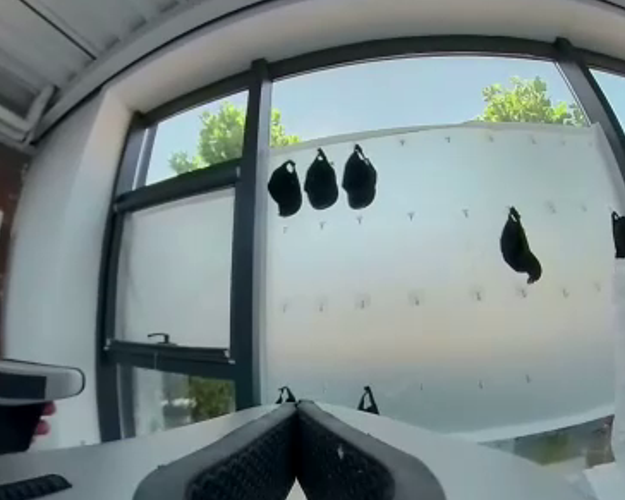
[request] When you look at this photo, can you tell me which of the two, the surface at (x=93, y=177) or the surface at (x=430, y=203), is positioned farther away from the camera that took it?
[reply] The surface at (x=93, y=177)
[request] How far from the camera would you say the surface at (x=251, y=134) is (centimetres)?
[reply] 110.4 centimeters
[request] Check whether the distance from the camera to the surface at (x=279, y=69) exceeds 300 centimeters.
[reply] No
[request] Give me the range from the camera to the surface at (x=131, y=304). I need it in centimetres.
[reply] 113.0 centimeters
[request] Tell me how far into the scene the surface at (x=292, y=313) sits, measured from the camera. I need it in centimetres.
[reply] 95.7 centimeters
